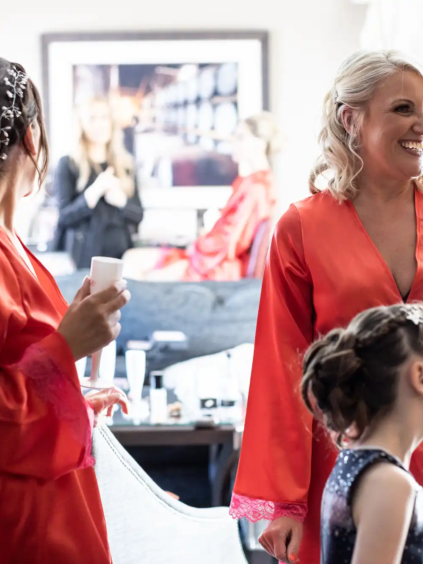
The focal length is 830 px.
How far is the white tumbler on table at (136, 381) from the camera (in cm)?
309.8
